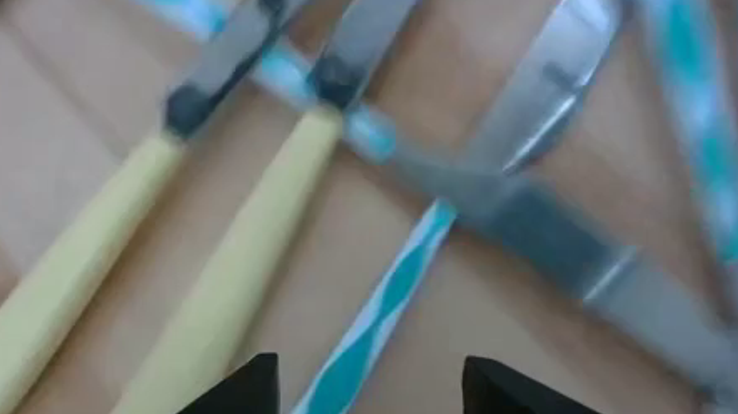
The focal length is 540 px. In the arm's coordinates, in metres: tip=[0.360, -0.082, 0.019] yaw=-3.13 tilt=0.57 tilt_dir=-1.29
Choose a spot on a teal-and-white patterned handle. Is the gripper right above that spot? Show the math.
Teal-and-white patterned handle: at (673, 2)
Spot straight below the gripper: (379, 380)
Offset right in the picture ≈ 0.076 m
Offset up in the picture ≈ 0.092 m
Picture right, in the arm's axes = (cos(yaw), sin(yaw)) = (cos(-3.13), sin(-3.13)) = (-1.000, -0.012)
Picture up, in the arm's axes = (-sin(yaw), cos(yaw)) = (0.012, -1.000)
Move = offset right * picture right + offset up * picture up = 0.076 * (-1.000, -0.012) + 0.092 * (0.012, -1.000) = (-0.075, -0.093) m
Goal = tip + move = (0.360, -0.082) + (-0.075, -0.093) = (0.285, -0.175) m
Length of the move = sqrt((-0.075)^2 + (-0.093)^2) = 0.119 m
Lined up (within 0.02 m)? 0.119 >= 0.02, so no
